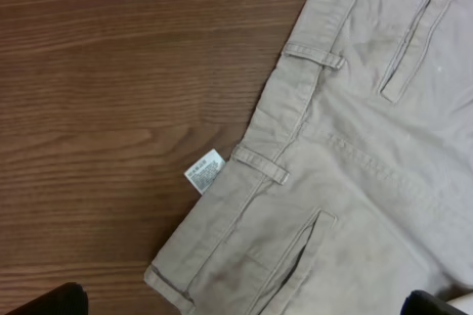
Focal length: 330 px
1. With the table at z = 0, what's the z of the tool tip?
21.7 centimeters.
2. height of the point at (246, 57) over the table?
0.0 centimeters.
